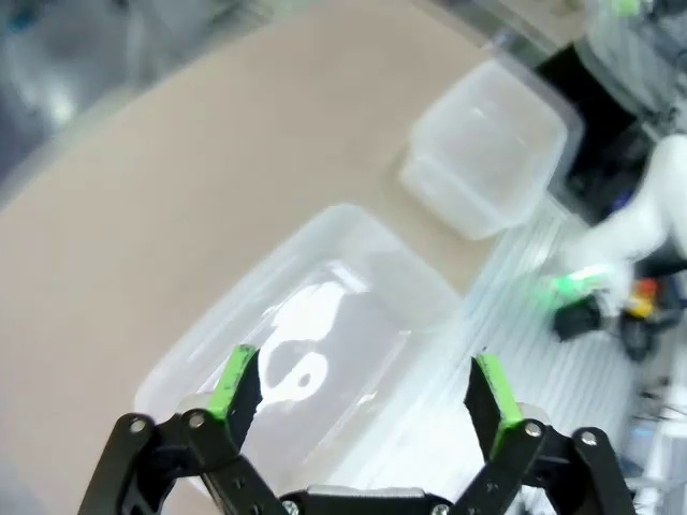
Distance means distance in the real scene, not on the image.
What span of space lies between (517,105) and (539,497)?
30.20 inches

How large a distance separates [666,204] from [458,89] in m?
0.47

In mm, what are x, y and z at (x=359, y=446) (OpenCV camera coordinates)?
(19, 223, 438)

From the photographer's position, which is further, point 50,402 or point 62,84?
point 62,84

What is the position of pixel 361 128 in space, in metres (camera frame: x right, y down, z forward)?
(0.029, -0.224, 0.621)

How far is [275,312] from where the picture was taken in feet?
1.57

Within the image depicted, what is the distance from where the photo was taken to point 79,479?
0.33 metres

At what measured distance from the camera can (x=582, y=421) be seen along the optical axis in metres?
0.68

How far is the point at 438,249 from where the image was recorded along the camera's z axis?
569 millimetres

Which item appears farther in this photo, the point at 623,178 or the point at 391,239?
the point at 623,178

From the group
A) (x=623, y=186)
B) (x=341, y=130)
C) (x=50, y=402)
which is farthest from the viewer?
(x=623, y=186)

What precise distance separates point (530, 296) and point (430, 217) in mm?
348

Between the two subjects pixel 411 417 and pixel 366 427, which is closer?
pixel 366 427

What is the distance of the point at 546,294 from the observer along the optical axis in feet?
2.55

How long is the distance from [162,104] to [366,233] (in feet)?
1.34

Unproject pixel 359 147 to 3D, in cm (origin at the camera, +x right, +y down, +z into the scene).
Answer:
(2.5, -18.5, 60.4)

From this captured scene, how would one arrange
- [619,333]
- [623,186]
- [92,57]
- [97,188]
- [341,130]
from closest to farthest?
[97,188]
[341,130]
[619,333]
[92,57]
[623,186]

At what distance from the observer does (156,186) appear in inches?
19.85

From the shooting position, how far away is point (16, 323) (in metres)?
0.38

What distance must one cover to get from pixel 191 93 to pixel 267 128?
6.03 inches

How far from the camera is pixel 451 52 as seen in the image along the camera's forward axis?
0.77 meters

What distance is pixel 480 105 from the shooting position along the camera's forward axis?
2.377 feet

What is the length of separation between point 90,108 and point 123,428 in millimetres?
1875
